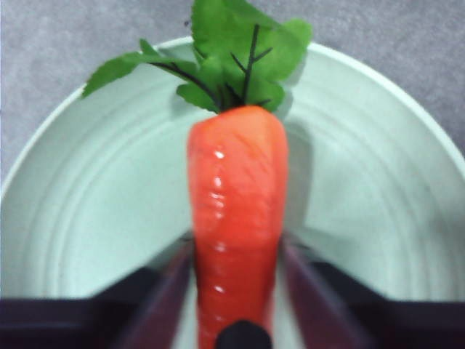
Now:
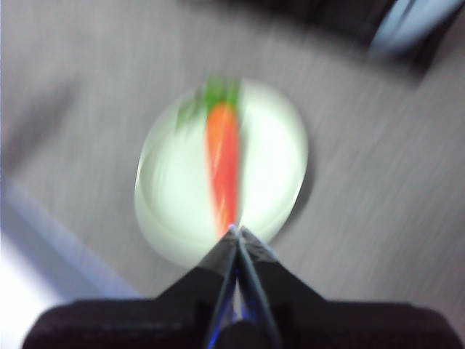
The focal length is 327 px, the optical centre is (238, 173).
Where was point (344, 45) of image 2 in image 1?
out of view
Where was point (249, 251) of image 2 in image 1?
on the gripper
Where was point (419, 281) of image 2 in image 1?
out of view
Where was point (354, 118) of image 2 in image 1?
out of view
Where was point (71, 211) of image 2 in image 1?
out of view
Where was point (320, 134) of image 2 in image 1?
out of view
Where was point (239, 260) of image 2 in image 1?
on the gripper
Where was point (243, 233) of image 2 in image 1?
on the gripper
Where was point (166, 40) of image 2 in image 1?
out of view
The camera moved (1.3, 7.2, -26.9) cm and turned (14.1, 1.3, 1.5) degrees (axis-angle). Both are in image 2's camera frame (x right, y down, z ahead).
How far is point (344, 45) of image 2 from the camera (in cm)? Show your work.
Same point in image 1: out of view, so can't triangulate
Depth ≈ 43.1 cm
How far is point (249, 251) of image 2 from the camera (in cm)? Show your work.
Same point in image 1: it moves with the camera, so can't triangulate
Depth ≈ 10.8 cm
